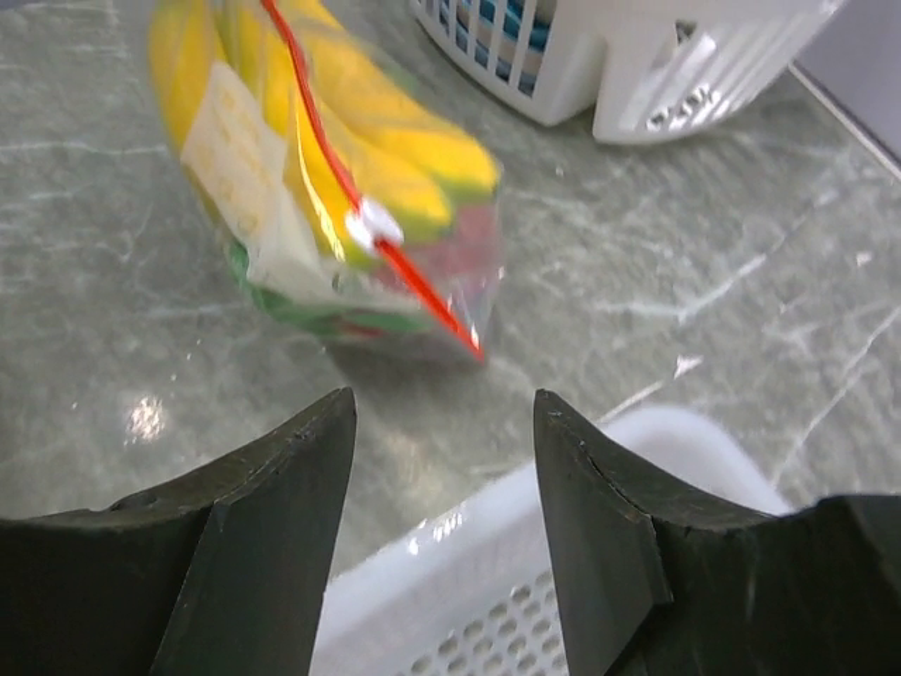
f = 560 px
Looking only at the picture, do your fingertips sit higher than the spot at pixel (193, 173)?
no
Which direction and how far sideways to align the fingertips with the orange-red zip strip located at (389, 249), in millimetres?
left by 23 mm
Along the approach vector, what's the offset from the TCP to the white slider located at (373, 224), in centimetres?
8.1 cm
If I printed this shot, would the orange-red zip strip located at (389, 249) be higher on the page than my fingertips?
yes
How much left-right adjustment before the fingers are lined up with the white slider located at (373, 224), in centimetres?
left by 2.8 cm
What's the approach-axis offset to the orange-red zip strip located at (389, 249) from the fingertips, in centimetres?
7.6 cm
